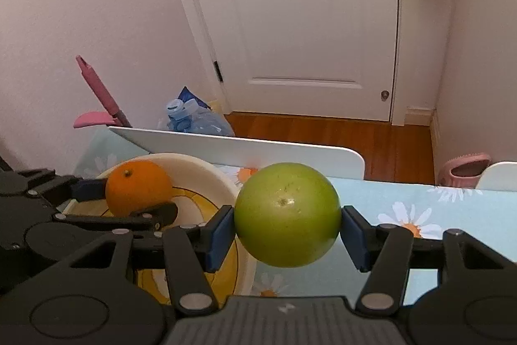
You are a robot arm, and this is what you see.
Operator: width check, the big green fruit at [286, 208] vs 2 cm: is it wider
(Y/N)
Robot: Y.
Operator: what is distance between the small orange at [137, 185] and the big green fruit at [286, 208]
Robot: Around 15.3 cm.
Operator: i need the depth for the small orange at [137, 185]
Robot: It's 21.7 cm away.
